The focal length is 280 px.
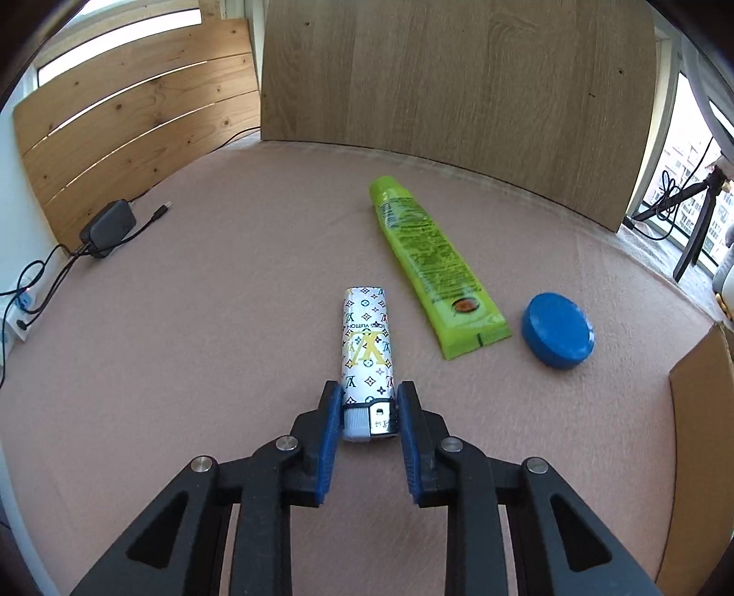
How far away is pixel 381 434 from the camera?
0.341 ft

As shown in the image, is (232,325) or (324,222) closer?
(232,325)

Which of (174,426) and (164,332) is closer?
(174,426)

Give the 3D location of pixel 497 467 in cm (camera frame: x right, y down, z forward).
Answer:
(4.0, 4.6, 7.2)

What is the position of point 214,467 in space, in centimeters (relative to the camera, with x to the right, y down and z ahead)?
(-4.3, 4.2, 6.3)

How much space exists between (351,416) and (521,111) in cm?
33.9

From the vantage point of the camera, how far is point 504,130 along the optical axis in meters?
0.241

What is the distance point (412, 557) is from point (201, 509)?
3.25 inches

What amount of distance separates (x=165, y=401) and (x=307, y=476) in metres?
0.105

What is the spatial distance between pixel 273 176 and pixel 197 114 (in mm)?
259

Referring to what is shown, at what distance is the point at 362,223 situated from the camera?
211mm

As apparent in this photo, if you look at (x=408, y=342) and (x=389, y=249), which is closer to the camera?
(x=408, y=342)

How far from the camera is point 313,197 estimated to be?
0.240m

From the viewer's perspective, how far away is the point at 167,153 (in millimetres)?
308

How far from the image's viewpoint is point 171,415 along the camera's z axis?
0.378 ft

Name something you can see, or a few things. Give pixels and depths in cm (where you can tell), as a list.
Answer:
- cardboard box (702, 413)
- round blue lid (558, 337): 13.1 cm
- silver patterned lighter (367, 349): 12.6 cm
- wooden board (459, 83): 22.7 cm
- green tube (431, 266): 16.3 cm

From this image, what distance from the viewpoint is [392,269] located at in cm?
17.8

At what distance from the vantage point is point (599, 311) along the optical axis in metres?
0.158
